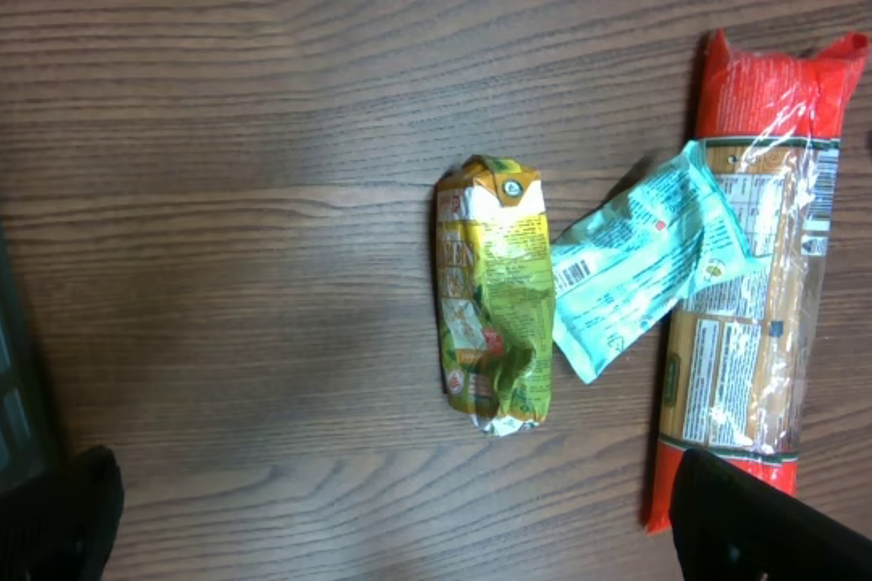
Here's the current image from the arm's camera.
To be in line with the teal packet, the fingertips should slide 14.9 centimetres to the right.
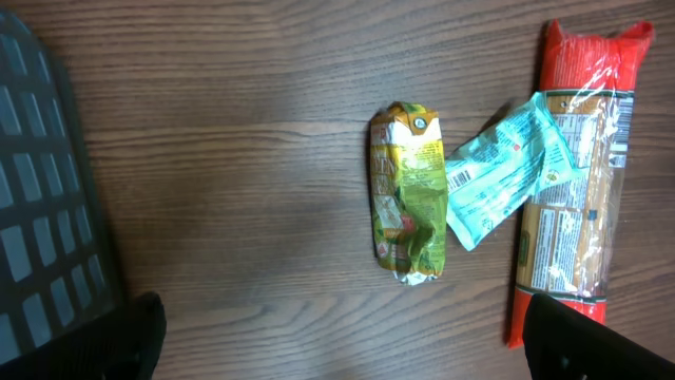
To be in line with the barcode at column 619, row 144, the fingertips should slide 24.1 centimetres to the right.
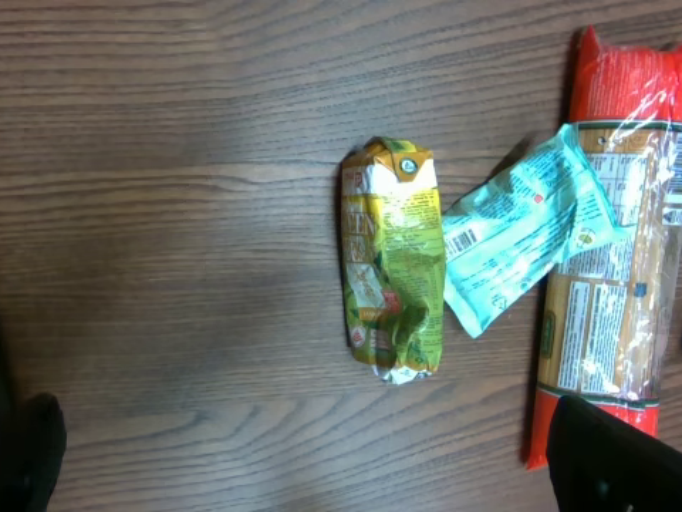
To be in line with the teal packet, the fingertips should slide 14.9 centimetres to the right.
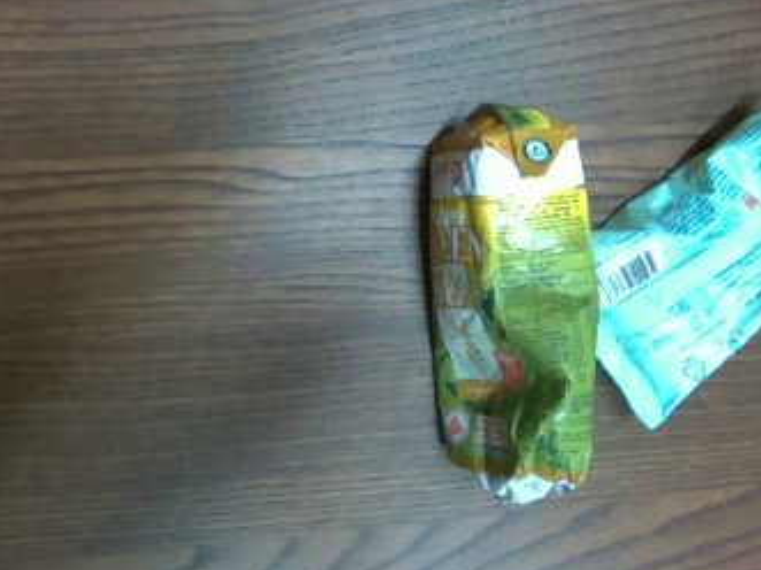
To be in line with the barcode, the fingertips should slide 10.9 centimetres to the right.
